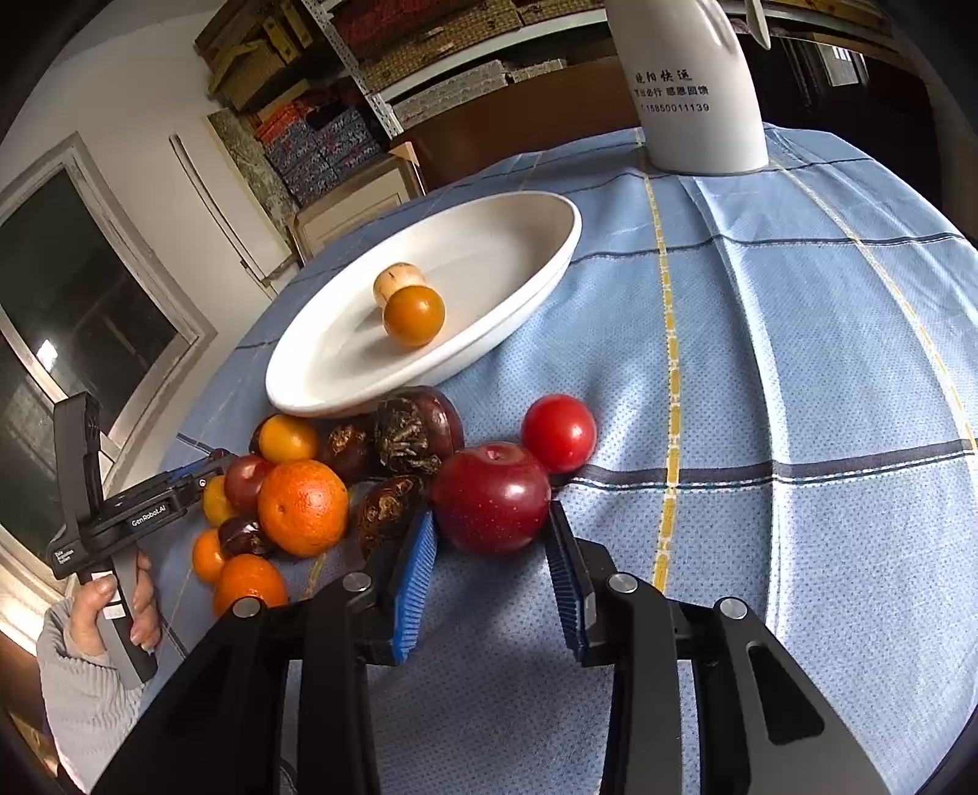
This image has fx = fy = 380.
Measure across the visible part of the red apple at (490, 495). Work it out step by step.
Actual span: about 3.4 cm
Edge pixels: (479, 446), (504, 553)
Apparent span = sqrt((504 - 479)^2 + (553 - 446)^2) = 110 px
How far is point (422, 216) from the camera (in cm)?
49.4
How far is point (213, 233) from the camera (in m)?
1.02
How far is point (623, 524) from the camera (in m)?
0.12
